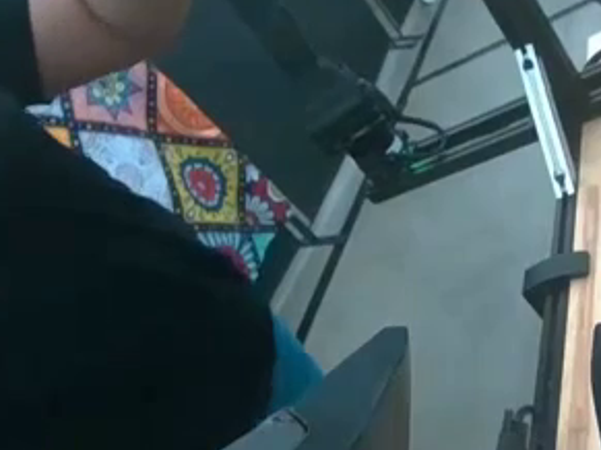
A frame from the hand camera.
Question: How far back from the lens is point (174, 131)? Round it. Say it as you would aloud.
Answer: Two hundred fifty-six centimetres.

Question: how far away is point (197, 118) from the camera in this shot
Round it. Say it as you would aloud.
Answer: Two hundred sixty-five centimetres.

Question: Does point (397, 205) lie farther from the camera than point (529, 23)? Reply YES or NO.
Answer: YES.

Question: Let me check the distance from point (440, 221) to point (197, 118). Round it. Say it as you would aloud.
Answer: Ninety-nine centimetres.

Question: Say whether point (482, 77) is located less than 100 centimetres from the camera that shot this. Reply YES or NO.
Answer: NO.

